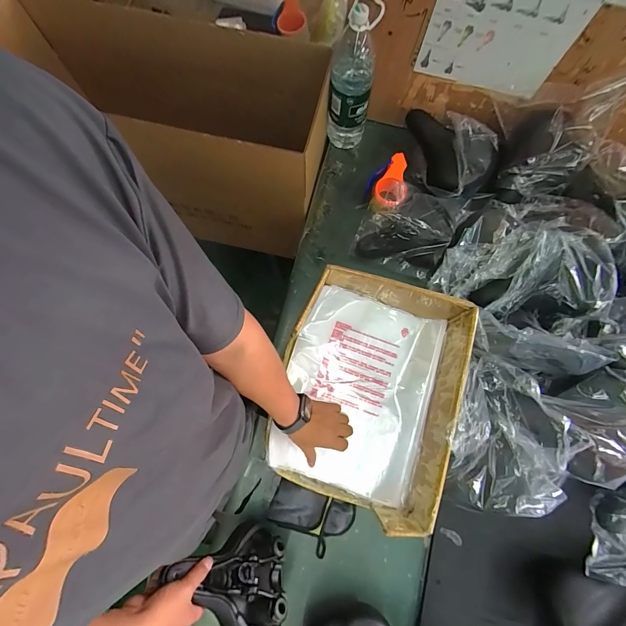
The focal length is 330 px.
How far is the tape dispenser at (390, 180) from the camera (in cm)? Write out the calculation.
Edges: (393, 154), (392, 208)
Actual size ≈ 13.8 cm
Size in pixels = √((393 − 392)² + (208 − 154)²) = 54 px
Distance = focal length × actual size / size in pixels = 330 × 13.8 / 54 = 84.3 cm
